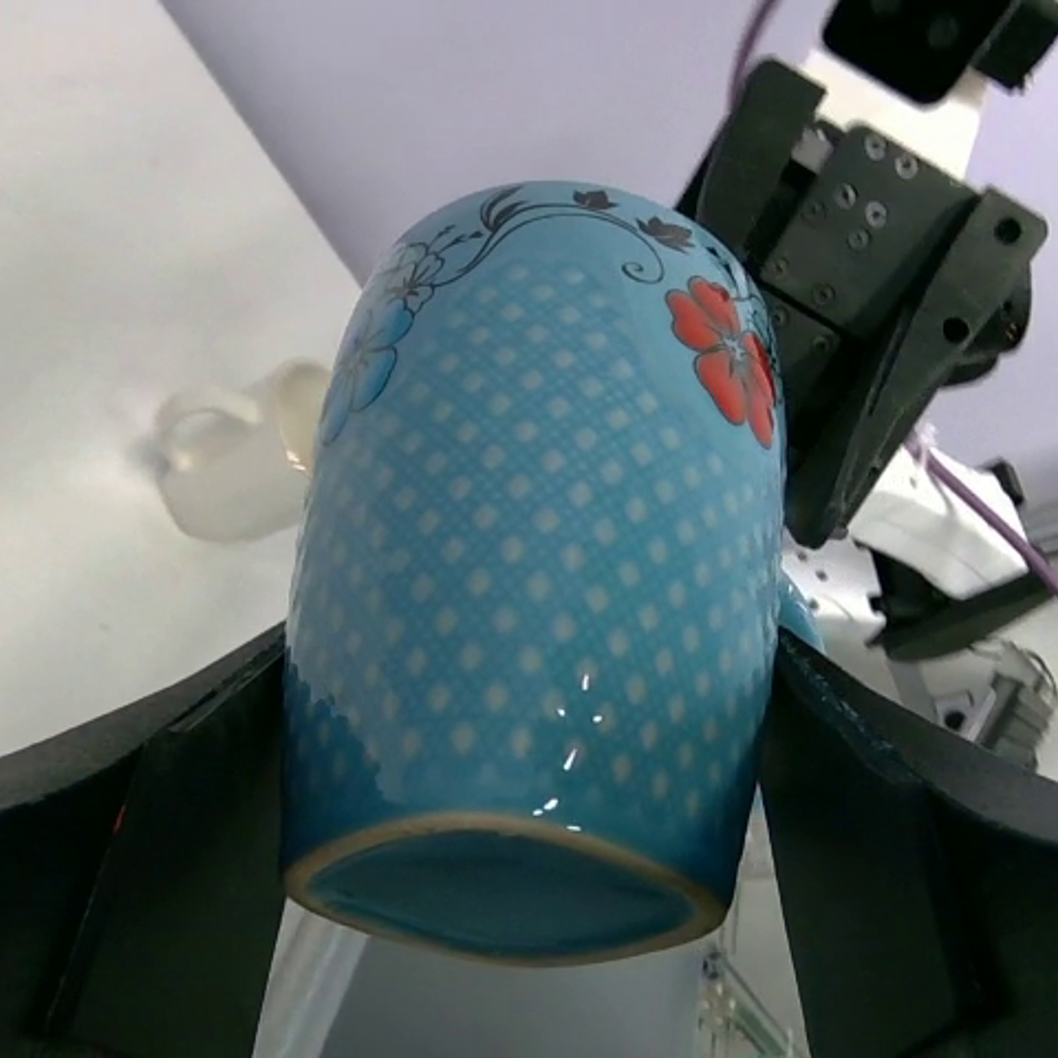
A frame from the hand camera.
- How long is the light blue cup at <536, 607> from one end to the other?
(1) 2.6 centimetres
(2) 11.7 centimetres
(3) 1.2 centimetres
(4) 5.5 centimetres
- 2
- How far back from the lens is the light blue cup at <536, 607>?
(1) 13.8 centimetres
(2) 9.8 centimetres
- 2
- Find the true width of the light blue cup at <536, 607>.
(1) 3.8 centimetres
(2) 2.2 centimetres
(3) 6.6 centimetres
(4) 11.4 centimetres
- 3
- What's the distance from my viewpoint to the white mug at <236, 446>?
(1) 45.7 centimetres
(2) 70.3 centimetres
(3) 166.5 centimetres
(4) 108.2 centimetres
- 1
